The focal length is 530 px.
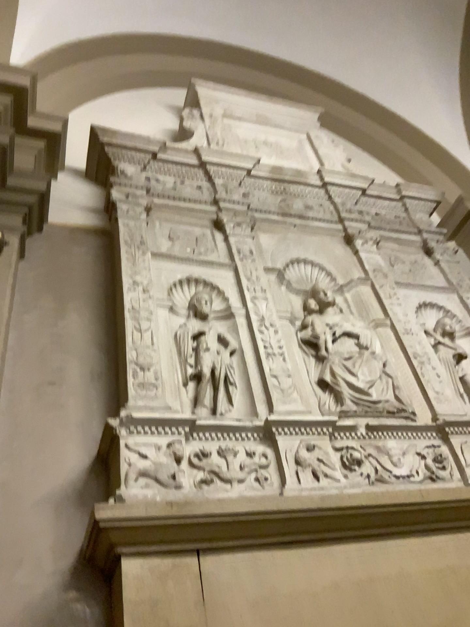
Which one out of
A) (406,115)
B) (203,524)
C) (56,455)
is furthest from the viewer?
(406,115)

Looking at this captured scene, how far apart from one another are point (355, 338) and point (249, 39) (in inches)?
113

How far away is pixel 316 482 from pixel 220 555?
1.51 ft

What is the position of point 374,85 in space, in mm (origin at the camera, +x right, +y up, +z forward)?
(1125, 1835, 4277)

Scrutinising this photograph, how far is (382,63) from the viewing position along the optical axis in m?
4.23

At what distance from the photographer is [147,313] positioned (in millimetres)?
2170

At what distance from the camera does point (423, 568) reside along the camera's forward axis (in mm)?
1741

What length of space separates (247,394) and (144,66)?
2.83m

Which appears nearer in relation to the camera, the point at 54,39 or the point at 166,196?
the point at 166,196

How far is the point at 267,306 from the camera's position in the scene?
243cm

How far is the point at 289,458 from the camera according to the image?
1.90 metres

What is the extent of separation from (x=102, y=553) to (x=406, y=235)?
259 cm

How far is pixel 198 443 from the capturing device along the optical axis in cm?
183

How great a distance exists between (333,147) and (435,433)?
2212 mm

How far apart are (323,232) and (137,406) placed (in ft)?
5.57

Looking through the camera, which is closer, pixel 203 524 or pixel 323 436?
pixel 203 524

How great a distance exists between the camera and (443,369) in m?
2.55

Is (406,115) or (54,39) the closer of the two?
(54,39)

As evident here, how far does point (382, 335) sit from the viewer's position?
102 inches

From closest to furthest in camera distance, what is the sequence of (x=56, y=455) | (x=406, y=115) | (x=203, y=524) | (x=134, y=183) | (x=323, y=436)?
(x=203, y=524)
(x=56, y=455)
(x=323, y=436)
(x=134, y=183)
(x=406, y=115)

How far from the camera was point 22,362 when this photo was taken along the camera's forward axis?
2072 millimetres

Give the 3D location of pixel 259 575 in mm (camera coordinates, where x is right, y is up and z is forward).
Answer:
(70, -780, 1560)

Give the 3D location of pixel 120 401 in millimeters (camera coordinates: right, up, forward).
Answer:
(-461, -356, 2094)
